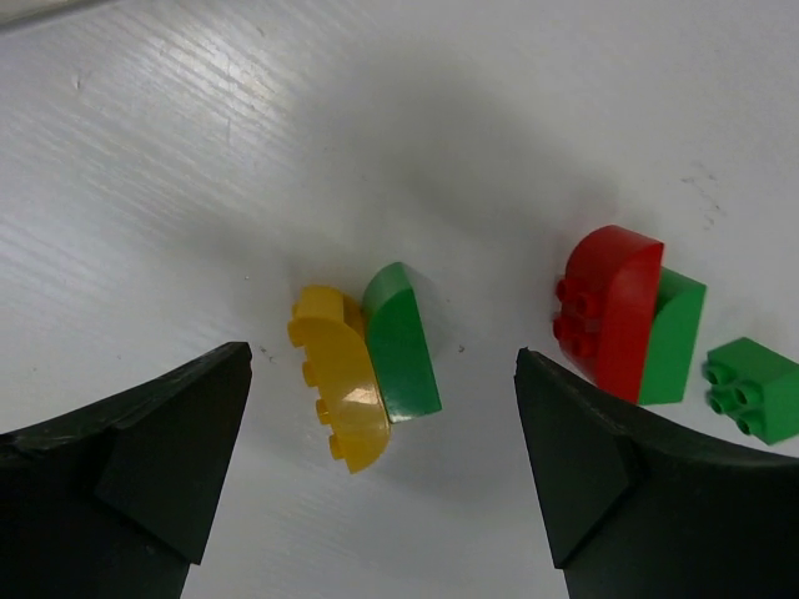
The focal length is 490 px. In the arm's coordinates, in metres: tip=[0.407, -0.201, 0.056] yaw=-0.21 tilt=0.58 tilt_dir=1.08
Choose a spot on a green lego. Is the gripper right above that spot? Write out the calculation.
Green lego: pixel (395, 333)
Spot straight below the gripper: (374, 343)
Error right in the picture ≈ 0.006 m
Error up in the picture ≈ 0.003 m
Picture right, in the arm's axes = (cos(yaw), sin(yaw)) = (cos(-0.21), sin(-0.21)) = (0.978, -0.208)
Picture up, in the arm's axes = (-sin(yaw), cos(yaw)) = (0.208, 0.978)
Move = error right × picture right + error up × picture up = 0.006 × (0.978, -0.208) + 0.003 × (0.208, 0.978) = (0.006, 0.002) m
New position = tip + move = (0.407, -0.201) + (0.006, 0.002) = (0.413, -0.199) m
Length of the move = √(0.006² + 0.002²) = 0.006 m
Lined up (within 0.02 m)? 0.006 < 0.02, so yes
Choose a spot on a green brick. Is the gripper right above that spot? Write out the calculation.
Green brick: pixel (681, 293)
Spot straight below the gripper: (374, 343)
Error right in the picture ≈ 0.108 m
Error up in the picture ≈ 0.013 m
Picture right, in the arm's axes = (cos(yaw), sin(yaw)) = (cos(-0.21), sin(-0.21)) = (0.978, -0.208)
Picture up, in the arm's axes = (-sin(yaw), cos(yaw)) = (0.208, 0.978)
Move = error right × picture right + error up × picture up = 0.108 × (0.978, -0.208) + 0.013 × (0.208, 0.978) = (0.108, -0.010) m
New position = tip + move = (0.407, -0.201) + (0.108, -0.010) = (0.515, -0.211) m
Length of the move = √(0.108² + (-0.010)²) = 0.108 m
Lined up (within 0.02 m)? 0.108 ≥ 0.02, so no
